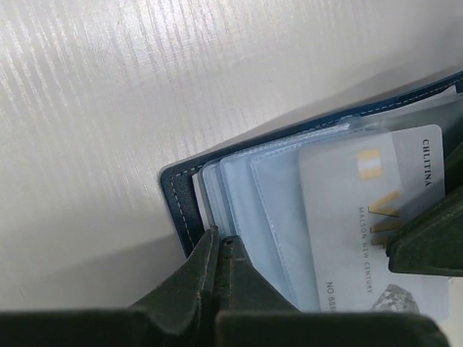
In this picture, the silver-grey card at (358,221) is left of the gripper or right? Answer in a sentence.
Relative to the gripper, the silver-grey card at (358,221) is on the right.
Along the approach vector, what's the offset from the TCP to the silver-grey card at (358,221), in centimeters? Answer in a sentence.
Ignoring sideways offset, the silver-grey card at (358,221) is ahead of the fingertips along the gripper's pointing direction by 0.7 cm.
